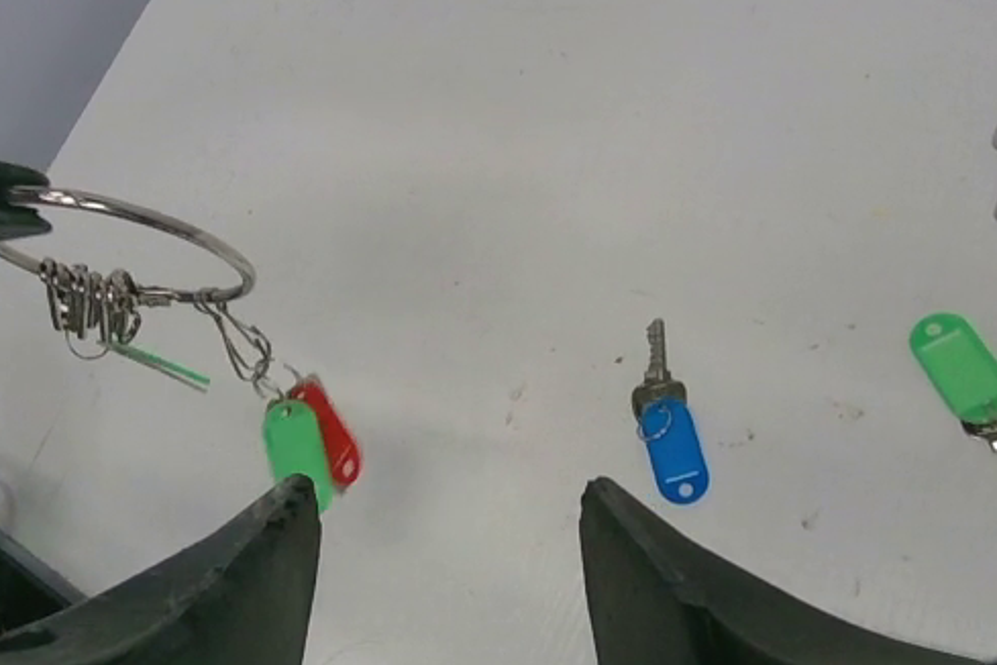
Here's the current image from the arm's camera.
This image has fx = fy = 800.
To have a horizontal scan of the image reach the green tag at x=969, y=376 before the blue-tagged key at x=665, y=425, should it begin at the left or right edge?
right
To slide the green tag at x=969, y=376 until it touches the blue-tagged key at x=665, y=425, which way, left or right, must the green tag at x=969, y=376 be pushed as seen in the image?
left
